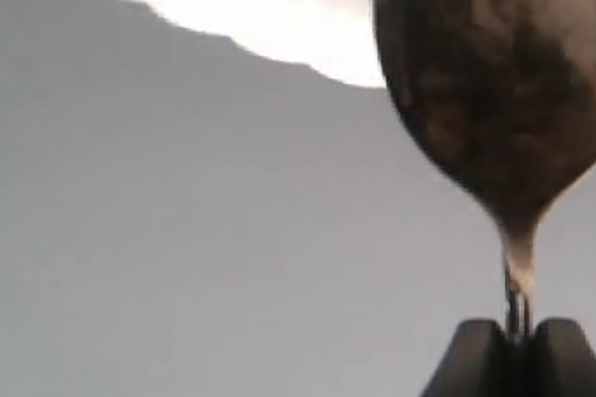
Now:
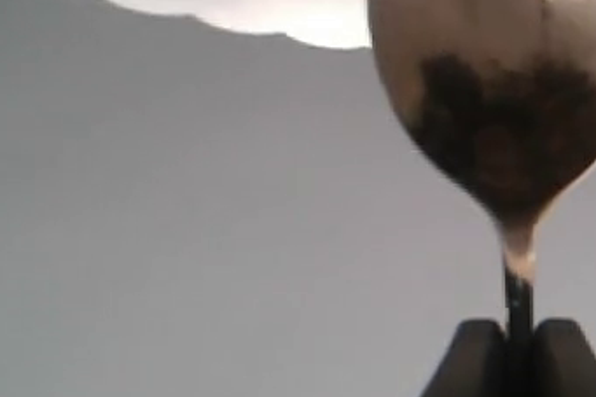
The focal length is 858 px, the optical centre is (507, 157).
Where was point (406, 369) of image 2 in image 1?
out of view
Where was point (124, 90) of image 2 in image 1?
[70, 94]
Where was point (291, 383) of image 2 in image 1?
out of view
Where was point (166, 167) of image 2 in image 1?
[100, 177]
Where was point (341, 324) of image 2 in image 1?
[255, 360]
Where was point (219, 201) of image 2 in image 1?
[149, 219]
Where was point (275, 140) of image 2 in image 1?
[216, 165]
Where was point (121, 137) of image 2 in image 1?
[58, 141]
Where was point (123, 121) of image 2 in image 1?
[62, 125]
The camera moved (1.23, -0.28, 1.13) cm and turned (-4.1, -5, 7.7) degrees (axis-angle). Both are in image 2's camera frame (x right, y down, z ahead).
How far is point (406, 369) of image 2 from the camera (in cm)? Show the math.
In image 1: out of view, so can't triangulate
Depth by eye ≈ 58.4 cm
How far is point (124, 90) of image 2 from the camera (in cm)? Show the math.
In image 1: (70, 94)
Lens distortion: small
Without the rotation = (70, 94) rotated by (4.1, 5, -7.7) degrees = (150, 88)
Shift in x = 150 − 124 = 26 px
Pixels from centre = 150 − 507 = -357 px
Depth = (focal length × move right − pixels from centre × move ahead) ÷ shift = (858 × 1.23 − (-357) × 1.13) ÷ 26 = (1055.34 − (-403.41)) ÷ 26 = 1458.75 ÷ 26 = 56.1 cm
